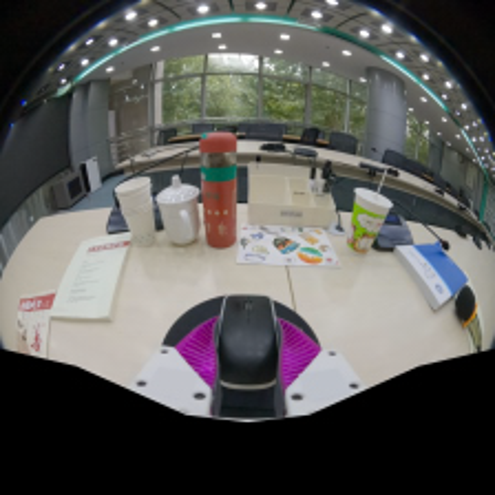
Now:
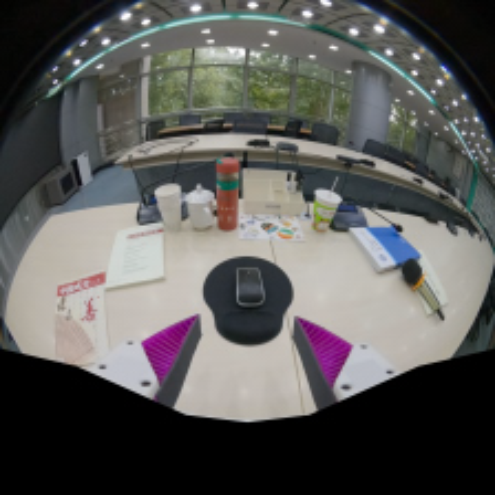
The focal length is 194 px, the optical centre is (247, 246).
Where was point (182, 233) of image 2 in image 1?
[154, 249]
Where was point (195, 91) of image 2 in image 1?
[210, 103]
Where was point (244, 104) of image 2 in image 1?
[259, 116]
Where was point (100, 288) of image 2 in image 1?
[47, 314]
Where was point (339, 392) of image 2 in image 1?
on the gripper
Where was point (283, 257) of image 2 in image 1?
[308, 295]
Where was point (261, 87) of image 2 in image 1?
[277, 100]
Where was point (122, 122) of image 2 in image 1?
[135, 129]
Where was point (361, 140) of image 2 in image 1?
[380, 150]
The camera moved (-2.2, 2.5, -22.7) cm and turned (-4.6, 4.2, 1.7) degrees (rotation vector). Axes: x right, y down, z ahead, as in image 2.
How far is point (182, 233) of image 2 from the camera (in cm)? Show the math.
Match in image 1: (154, 249)
Lens distortion: too large to triangulate
Depth ≈ 60.0 cm
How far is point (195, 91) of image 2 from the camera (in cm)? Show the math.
Match in image 1: (210, 103)
Lens distortion: too large to triangulate
Depth ≈ 345.8 cm
